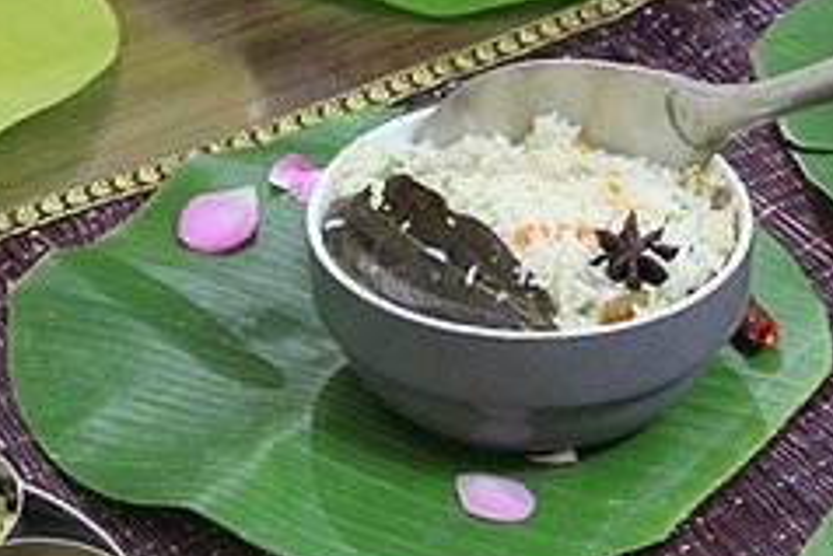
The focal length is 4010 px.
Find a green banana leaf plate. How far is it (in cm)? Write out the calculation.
Location: (316, 435)
Opposite edges: (8, 344), (736, 470)
Apparent span = √((736 − 8)² + (470 − 344)²) = 739 px
Physical span ≈ 24.5 cm
Distance = focal length × physical span ÷ apparent span = 4010 × 24.5 ÷ 739 = 132.9 cm
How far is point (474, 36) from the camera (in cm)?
153.3
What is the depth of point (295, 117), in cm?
147.3
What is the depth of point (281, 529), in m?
1.286
